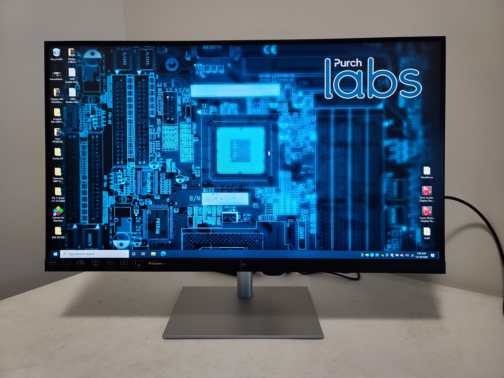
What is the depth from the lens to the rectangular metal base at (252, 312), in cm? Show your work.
Edges: (169, 317), (318, 317)
True size across the line of sight ~ 27.5 cm
Size in pixels = 318 - 169 = 149 px
Focal length ~ 360 px
Distance from the camera = focal length * true size / size in pixels = 360 * 27.5 / 149 = 66.4 cm
